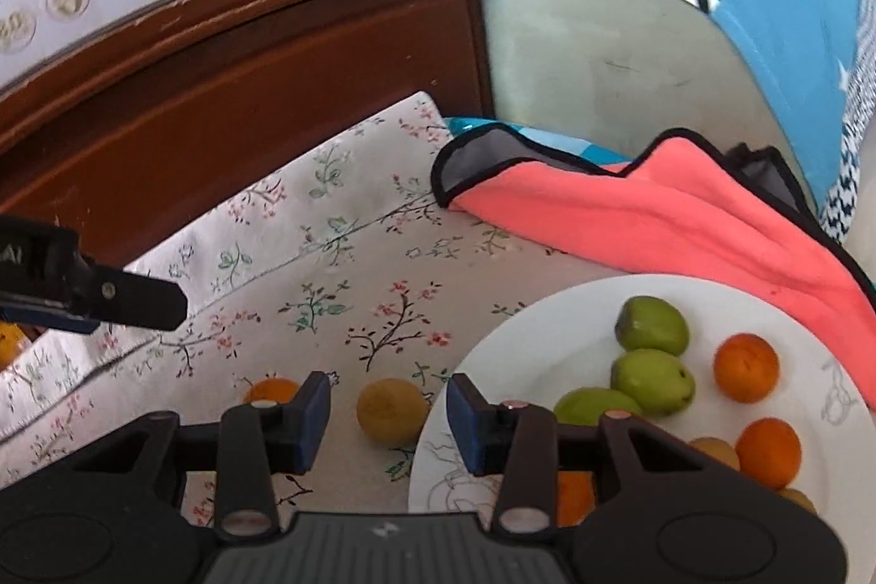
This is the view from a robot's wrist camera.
Prompt: Measure the width of the small round yellow-brown fruit @ (392,411) from the image. Answer in cm. No need to be exact. Answer in a sentence.
Response: That'd be about 3 cm.

Prompt: Depth-wise, the round white plate @ (558,345) or the orange @ (745,365): which comes first? Answer in a sentence.
Response: Pretty sure it's the orange.

Prompt: What distance separates the orange @ (745,365) from the round white plate @ (558,345)? Answer in cm. No need to be exact. Answer in a sentence.
Response: I get 9 cm.

